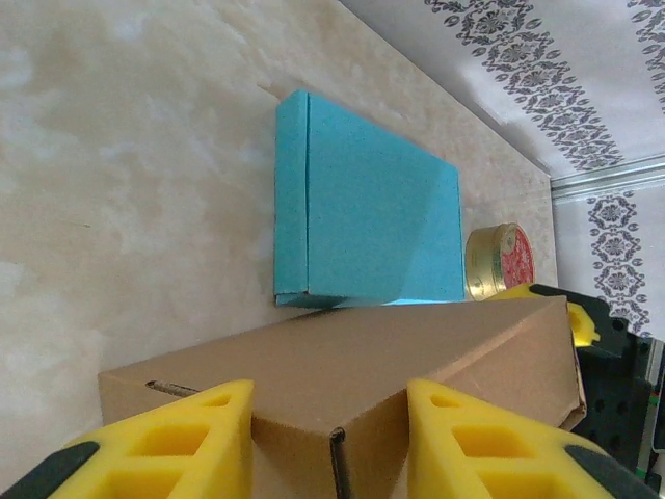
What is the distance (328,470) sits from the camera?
0.259 ft

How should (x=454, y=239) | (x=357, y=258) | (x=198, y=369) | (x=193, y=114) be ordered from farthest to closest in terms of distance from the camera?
1. (x=454, y=239)
2. (x=357, y=258)
3. (x=193, y=114)
4. (x=198, y=369)

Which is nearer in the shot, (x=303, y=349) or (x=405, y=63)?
(x=303, y=349)

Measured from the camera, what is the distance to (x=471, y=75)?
47.3 cm

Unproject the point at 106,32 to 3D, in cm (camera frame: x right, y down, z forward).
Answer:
(-11.0, -11.0, 20.3)

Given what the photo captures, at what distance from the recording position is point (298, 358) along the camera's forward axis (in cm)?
14.9

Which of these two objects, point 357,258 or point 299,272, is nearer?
point 299,272

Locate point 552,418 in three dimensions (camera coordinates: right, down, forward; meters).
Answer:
(0.090, 0.065, 0.160)

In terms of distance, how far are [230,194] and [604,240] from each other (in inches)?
28.22

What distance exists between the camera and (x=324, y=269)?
25.0 centimetres

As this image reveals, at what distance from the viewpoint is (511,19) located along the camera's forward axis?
0.39 meters

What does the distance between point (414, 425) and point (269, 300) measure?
0.18 meters

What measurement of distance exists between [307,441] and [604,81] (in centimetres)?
57.3

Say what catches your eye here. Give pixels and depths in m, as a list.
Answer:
- teal flat box [374,218]: 0.289 m
- round tin [501,261]: 0.420 m

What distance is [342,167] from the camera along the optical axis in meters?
0.27

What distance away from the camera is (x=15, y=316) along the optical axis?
0.539ft

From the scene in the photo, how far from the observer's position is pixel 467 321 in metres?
0.16

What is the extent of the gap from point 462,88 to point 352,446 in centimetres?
49.9
